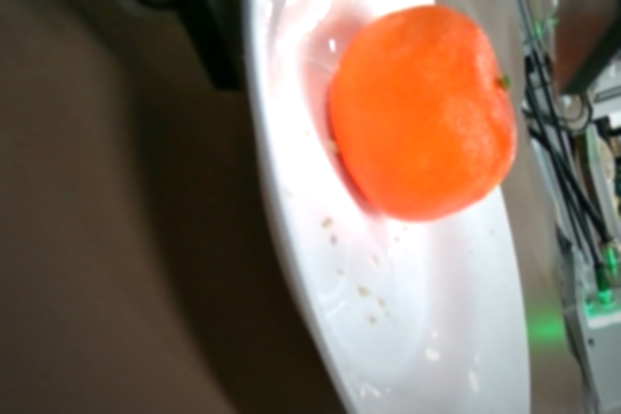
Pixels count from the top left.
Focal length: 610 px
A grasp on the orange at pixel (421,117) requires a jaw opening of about 0.063m.
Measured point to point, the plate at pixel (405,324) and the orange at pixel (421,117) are 0.077m apart.
